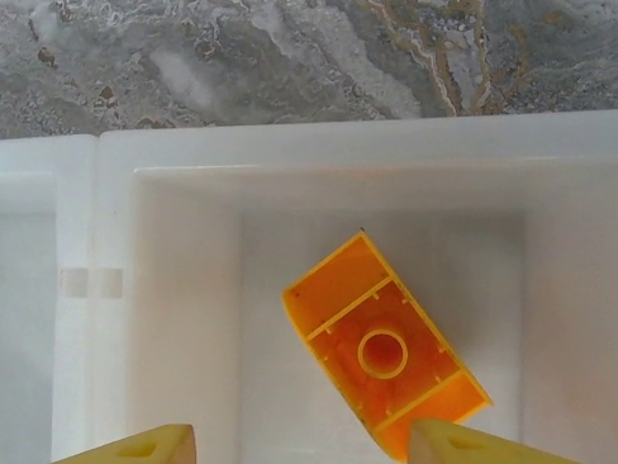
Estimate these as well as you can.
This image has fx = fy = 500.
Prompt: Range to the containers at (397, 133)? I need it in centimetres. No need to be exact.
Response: 10

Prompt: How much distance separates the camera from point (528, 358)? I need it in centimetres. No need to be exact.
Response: 16

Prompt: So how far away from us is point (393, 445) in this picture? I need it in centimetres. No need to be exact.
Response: 13

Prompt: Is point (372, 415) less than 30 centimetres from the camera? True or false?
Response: true

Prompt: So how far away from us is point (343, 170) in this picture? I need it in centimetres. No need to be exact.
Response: 10

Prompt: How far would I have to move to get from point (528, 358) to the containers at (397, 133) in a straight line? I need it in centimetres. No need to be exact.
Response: 10

